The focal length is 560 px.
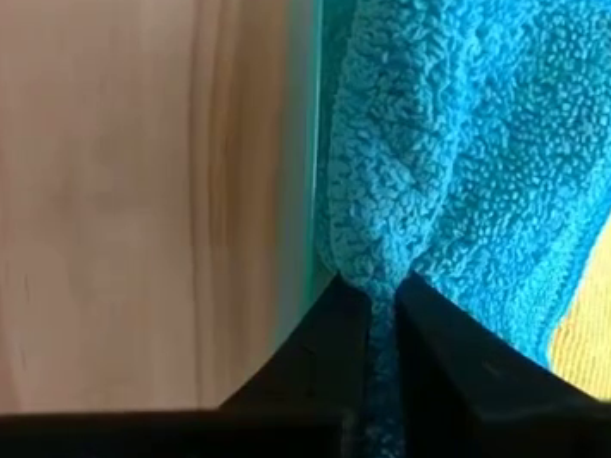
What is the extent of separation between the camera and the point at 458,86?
0.104 m

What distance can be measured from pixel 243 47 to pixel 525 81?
2.95 inches

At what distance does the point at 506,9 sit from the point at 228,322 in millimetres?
113

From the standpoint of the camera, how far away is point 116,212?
15.5 centimetres

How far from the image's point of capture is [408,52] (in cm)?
10.1

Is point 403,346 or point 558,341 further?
point 558,341

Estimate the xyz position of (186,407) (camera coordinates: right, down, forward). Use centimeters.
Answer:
(-3.6, 5.3, 17.3)

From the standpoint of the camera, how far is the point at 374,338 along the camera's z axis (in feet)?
0.287

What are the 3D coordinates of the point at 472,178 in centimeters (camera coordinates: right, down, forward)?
(3.5, -1.1, 11.7)

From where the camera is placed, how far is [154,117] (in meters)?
0.151

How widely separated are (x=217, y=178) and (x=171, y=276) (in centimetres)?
3.1

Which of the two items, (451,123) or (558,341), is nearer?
(451,123)

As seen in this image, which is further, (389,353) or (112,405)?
(112,405)

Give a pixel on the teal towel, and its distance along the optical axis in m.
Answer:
[489,114], 0.116 m

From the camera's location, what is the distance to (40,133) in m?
0.146

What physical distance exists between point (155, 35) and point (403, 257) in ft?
0.302

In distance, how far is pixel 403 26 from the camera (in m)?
0.101

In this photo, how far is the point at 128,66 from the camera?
147mm
